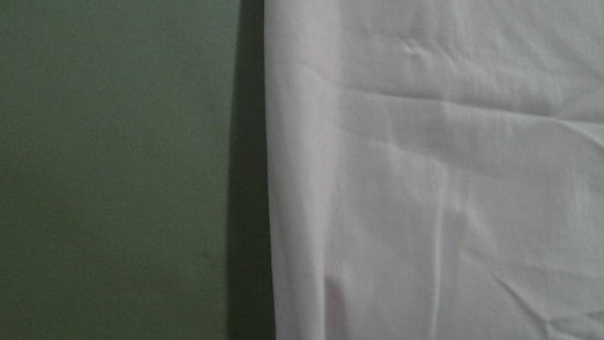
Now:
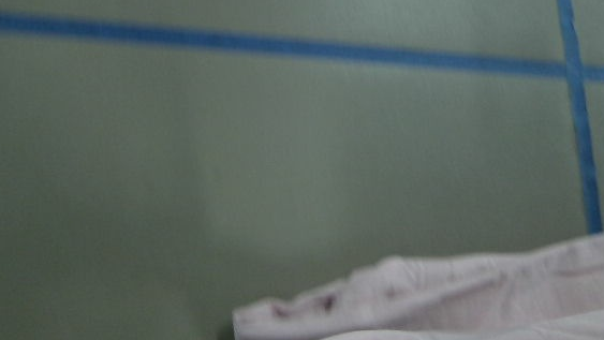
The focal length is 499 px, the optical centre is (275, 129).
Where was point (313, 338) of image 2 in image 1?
out of view
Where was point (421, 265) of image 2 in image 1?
out of view
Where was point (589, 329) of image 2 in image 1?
out of view
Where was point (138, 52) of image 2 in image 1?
out of view
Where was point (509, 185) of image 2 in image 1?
out of view
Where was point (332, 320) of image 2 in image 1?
out of view
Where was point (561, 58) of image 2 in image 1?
out of view
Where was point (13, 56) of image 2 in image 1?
out of view
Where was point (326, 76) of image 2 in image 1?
out of view
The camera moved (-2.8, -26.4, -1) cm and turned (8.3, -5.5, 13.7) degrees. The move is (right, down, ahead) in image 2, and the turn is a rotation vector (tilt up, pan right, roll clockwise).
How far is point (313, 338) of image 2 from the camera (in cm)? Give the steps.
Match in image 1: out of view, so can't triangulate
Depth by eye ~ 21.9 cm
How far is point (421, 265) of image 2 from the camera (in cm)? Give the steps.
Match in image 1: out of view, so can't triangulate
Depth by eye ~ 24.0 cm
